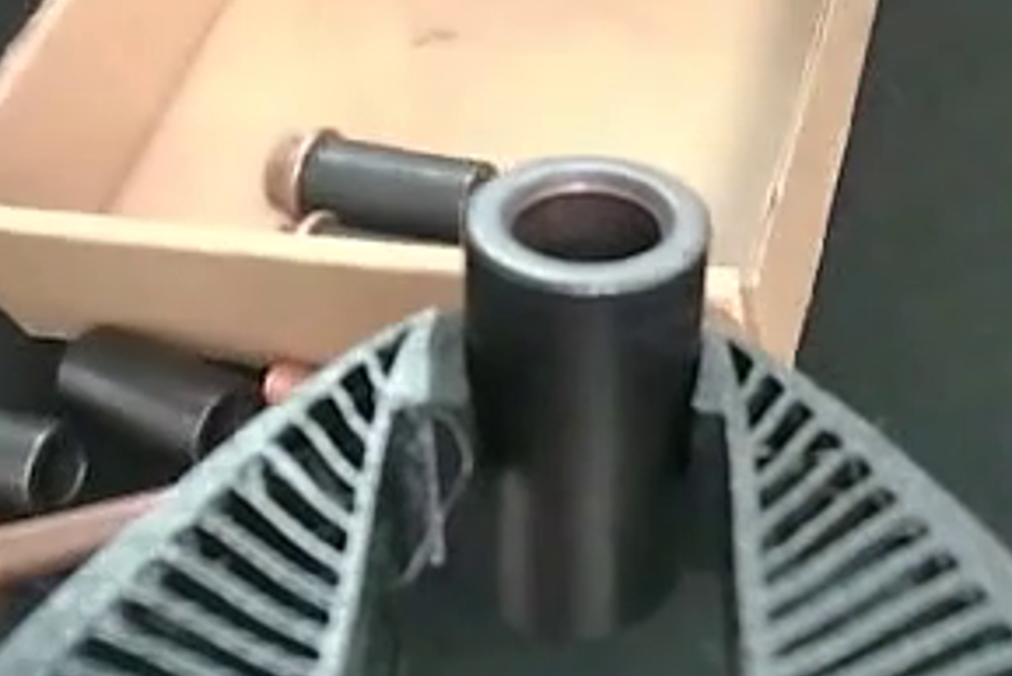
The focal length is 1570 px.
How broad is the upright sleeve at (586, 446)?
18 mm.
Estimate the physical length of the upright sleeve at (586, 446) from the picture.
42 mm.
